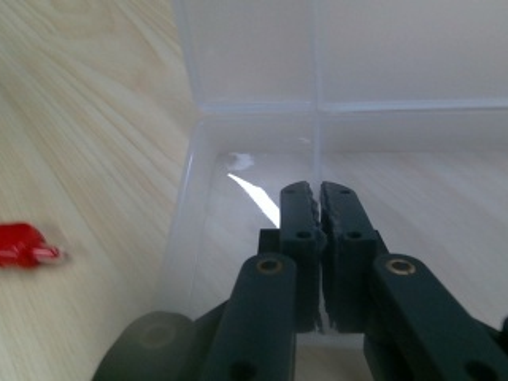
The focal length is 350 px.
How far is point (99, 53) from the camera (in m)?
0.182
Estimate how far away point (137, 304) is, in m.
0.107
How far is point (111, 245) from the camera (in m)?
0.124
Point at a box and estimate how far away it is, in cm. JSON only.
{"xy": [453, 164], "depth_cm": 10.8}
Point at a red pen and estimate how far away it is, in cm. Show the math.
Position in the image: (3, 245)
Edge pixels: (6, 224), (6, 265)
Span in the image = 265 - 224 = 41 px
Actual span ≈ 1.5 cm
Distance = focal length · actual span / span in the image = 350 · 1.5 / 41 = 12.8 cm
